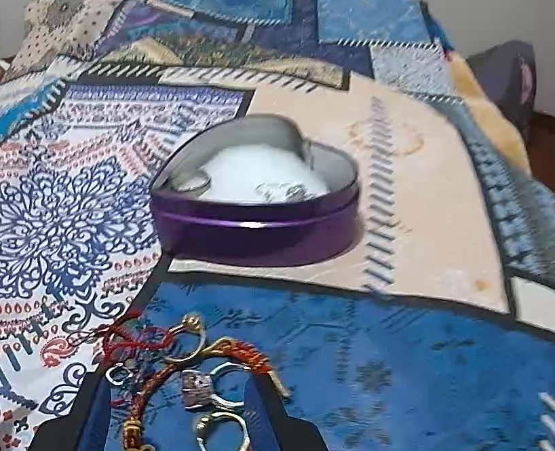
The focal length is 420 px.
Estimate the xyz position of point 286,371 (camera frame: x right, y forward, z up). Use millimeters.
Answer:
(5, 153, -55)

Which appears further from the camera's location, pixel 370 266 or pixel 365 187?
pixel 365 187

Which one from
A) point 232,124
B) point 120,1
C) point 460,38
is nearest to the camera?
point 232,124

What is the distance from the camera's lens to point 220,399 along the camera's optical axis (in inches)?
5.71

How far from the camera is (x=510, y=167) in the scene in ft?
0.921

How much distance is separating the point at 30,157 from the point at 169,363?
0.209 meters

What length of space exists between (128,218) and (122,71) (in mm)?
202

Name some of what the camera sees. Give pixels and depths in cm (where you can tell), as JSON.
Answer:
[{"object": "purple heart-shaped tin", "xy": [257, 205], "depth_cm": 17.8}, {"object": "dark bag", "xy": [508, 79]}]

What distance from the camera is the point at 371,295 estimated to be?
0.177m

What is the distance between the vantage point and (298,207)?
0.179m

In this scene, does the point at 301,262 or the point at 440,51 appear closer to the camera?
the point at 301,262

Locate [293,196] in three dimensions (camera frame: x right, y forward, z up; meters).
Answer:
(0.008, 0.207, 0.014)

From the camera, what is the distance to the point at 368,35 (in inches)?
25.24

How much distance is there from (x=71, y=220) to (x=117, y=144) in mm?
84

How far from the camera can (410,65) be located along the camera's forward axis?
595 mm

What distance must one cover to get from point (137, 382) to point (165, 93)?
0.256m

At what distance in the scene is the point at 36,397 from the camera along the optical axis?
5.51 inches

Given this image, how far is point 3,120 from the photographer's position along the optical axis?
1.030ft
